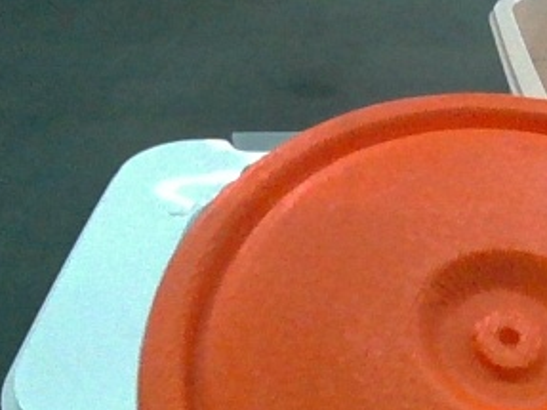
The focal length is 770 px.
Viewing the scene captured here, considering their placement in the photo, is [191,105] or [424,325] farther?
[191,105]

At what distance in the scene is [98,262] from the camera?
0.520 m

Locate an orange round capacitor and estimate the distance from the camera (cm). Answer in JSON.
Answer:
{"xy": [525, 384], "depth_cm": 6.3}

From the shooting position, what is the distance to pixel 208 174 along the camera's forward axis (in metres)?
0.614

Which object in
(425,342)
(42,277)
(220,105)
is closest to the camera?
(425,342)

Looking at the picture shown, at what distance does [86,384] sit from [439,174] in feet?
1.240

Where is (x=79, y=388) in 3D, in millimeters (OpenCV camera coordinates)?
(-101, 96, 412)

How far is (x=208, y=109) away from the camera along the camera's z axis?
760mm

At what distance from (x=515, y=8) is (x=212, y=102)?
35.3 centimetres

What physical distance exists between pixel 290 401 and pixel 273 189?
0.018 meters

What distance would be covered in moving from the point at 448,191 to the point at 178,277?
0.97 inches

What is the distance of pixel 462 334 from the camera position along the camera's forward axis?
0.065 m

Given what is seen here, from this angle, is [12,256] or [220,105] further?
[220,105]

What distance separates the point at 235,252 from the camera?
6.6cm

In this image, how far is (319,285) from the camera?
0.066 metres

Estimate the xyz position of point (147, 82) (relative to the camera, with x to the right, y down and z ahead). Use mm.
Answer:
(-130, -127, 826)

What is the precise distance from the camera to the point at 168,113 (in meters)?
0.753

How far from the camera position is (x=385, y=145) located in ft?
0.227
